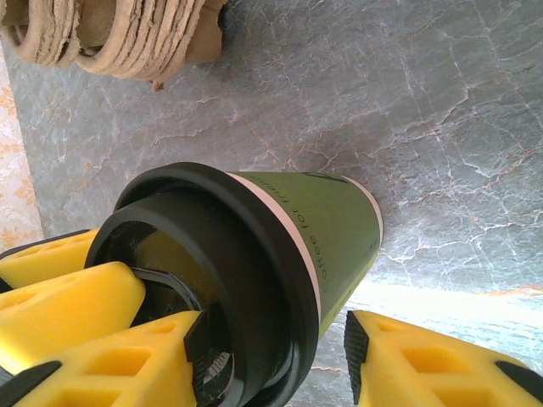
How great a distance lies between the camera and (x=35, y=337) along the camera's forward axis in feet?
0.278

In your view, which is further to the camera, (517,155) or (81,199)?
(81,199)

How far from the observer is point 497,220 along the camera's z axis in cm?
15.2

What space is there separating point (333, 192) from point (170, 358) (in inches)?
4.13

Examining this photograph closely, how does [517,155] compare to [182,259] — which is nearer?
[182,259]

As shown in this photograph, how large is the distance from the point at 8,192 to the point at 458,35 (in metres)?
0.626

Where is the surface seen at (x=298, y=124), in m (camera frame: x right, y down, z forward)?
(0.014, -0.047, 0.204)

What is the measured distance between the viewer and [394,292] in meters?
0.188

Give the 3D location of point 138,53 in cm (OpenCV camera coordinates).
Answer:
(-6.7, -7.2, 16.2)

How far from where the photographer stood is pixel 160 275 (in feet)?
0.356

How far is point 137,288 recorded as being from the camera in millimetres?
109

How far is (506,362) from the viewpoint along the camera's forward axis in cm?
6.2

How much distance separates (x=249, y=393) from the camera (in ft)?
0.306

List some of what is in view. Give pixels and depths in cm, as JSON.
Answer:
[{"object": "takeout coffee", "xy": [327, 224], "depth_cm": 12.6}]

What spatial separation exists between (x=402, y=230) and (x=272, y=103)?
110mm

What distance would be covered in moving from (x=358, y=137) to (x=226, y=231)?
0.114 m

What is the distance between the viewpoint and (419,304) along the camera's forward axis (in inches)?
7.12

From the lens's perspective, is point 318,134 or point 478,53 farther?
point 318,134
